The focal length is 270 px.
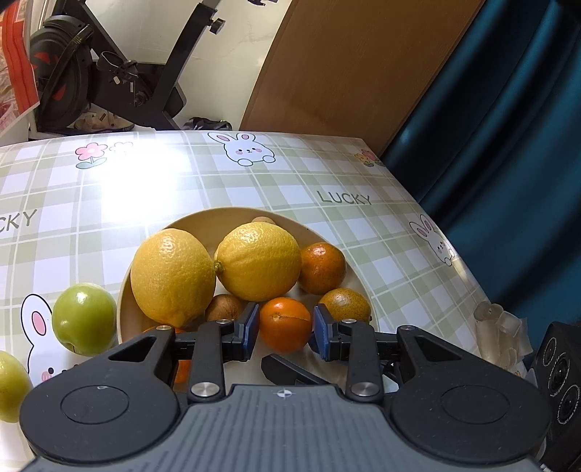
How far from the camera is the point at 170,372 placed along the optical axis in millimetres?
79

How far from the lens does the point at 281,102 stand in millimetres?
479

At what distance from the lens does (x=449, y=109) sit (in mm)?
407

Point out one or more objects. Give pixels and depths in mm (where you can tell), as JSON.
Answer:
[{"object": "dark teal curtain", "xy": [508, 145]}, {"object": "green plaid cloth", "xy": [381, 225], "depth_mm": 336}, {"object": "clear plastic corner guard", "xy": [501, 338]}, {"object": "small orange", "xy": [287, 323], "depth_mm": 143}, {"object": "cream plate", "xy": [303, 234]}, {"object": "brown board", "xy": [345, 73], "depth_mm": 422}]

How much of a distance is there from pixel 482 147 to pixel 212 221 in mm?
481

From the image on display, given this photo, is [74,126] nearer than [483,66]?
No

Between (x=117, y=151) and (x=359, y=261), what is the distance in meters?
0.29

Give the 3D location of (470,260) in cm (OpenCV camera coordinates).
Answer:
(33.4, 2.7, 40.7)

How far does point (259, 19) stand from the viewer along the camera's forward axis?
0.75 m

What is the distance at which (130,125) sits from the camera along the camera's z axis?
93.8cm

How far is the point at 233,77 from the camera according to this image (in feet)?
3.08

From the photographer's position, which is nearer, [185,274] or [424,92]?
[185,274]

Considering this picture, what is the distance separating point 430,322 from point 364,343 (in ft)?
0.75

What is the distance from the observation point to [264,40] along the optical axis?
0.81m

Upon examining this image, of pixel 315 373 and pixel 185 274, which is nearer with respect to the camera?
pixel 185 274

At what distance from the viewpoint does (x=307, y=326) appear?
148mm

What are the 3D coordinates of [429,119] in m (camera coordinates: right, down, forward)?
(0.289, -0.250, 0.445)

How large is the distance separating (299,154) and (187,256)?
27.8cm
